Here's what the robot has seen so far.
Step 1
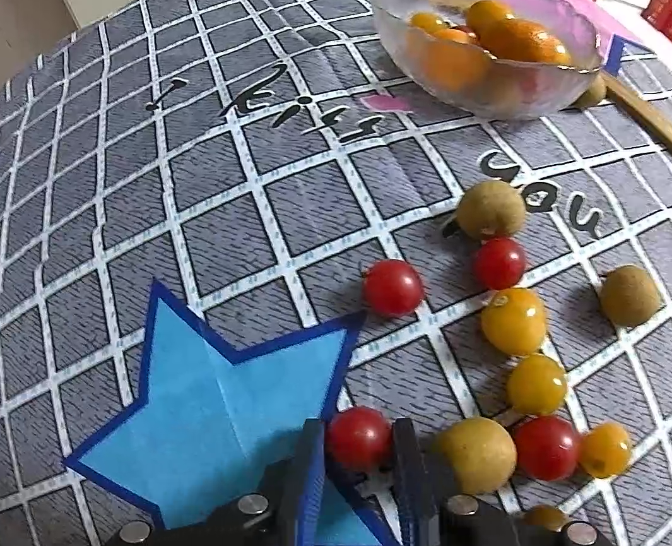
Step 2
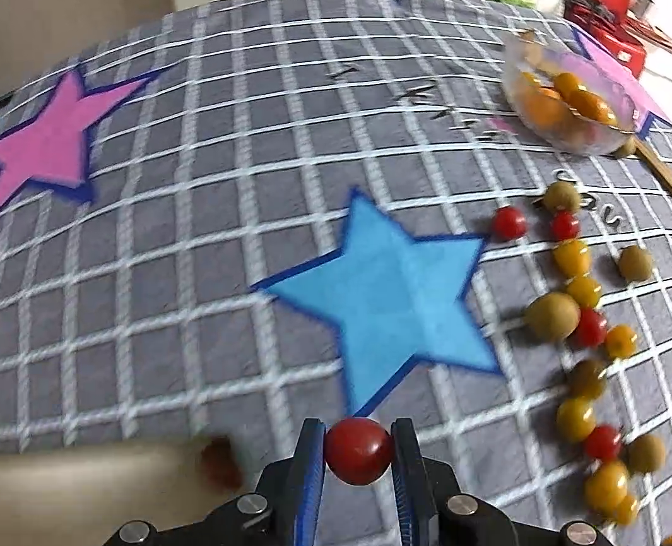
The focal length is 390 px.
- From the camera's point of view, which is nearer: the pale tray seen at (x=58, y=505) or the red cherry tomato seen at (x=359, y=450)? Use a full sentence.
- Of the two, the pale tray seen at (x=58, y=505) and the red cherry tomato seen at (x=359, y=450), the one nearest the camera is the red cherry tomato.
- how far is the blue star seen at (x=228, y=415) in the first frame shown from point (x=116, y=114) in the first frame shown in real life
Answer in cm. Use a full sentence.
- A string stretched from point (x=116, y=114) in the first frame shown to the blue star seen at (x=228, y=415) in the first frame shown would measure 19.7 centimetres.
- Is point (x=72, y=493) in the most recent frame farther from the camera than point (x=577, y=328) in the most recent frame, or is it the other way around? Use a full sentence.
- Of point (x=72, y=493) in the most recent frame and point (x=577, y=328) in the most recent frame, the one farther from the camera is point (x=577, y=328) in the most recent frame.
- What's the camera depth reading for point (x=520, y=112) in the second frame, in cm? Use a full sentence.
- The scene depth at point (x=520, y=112) in the second frame is 25.9 centimetres.
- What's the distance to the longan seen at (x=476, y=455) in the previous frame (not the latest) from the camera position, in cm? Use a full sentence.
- The range from the camera to the longan seen at (x=476, y=455) in the previous frame (not the latest) is 9.6 centimetres.
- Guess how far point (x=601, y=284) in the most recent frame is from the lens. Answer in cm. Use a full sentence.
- The z-distance from the camera to point (x=601, y=284) in the most recent frame is 20.8 centimetres.
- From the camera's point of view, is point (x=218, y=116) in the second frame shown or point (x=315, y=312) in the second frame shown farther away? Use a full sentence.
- Given point (x=315, y=312) in the second frame shown and point (x=218, y=116) in the second frame shown, the farther one from the lens is point (x=218, y=116) in the second frame shown.
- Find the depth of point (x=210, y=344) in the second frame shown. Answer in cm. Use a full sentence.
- Point (x=210, y=344) in the second frame shown has a depth from the camera of 18.3 centimetres.
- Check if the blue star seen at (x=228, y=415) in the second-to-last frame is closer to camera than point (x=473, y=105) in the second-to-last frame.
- yes
